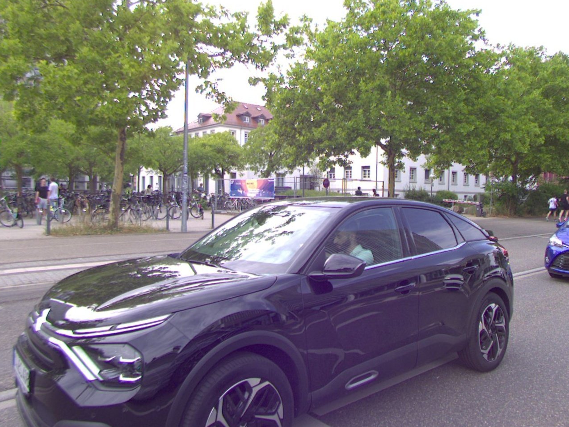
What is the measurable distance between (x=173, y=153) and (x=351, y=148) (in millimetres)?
16735

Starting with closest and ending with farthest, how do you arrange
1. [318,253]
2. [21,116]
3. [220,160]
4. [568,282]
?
[318,253] → [568,282] → [21,116] → [220,160]

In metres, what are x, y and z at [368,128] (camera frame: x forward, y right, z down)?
(17.50, 3.35, -3.27)

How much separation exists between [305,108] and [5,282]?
14307 millimetres

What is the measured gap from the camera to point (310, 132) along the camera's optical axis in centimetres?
1877

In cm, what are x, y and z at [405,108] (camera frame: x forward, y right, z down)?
(1884, 520, -434)

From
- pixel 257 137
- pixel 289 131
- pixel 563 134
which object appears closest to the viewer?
pixel 289 131

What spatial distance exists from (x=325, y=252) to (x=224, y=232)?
0.99 meters

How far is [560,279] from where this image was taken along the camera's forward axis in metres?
8.49

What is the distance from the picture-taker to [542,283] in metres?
7.98

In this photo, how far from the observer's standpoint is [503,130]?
1836 centimetres

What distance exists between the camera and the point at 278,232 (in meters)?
3.57

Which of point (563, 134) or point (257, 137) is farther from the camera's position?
point (257, 137)

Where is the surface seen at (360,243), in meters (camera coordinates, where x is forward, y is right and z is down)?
(3.66, 0.62, 0.23)

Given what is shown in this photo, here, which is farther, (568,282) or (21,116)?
(21,116)

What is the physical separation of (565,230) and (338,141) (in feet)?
33.9

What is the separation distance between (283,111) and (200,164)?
17.4m

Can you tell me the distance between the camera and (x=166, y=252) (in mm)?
3529

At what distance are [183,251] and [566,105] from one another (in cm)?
3177

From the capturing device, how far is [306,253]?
4.39 meters

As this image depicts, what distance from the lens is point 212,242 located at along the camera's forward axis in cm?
381

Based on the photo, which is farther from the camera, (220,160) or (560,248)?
(220,160)

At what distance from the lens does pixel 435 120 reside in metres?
20.8
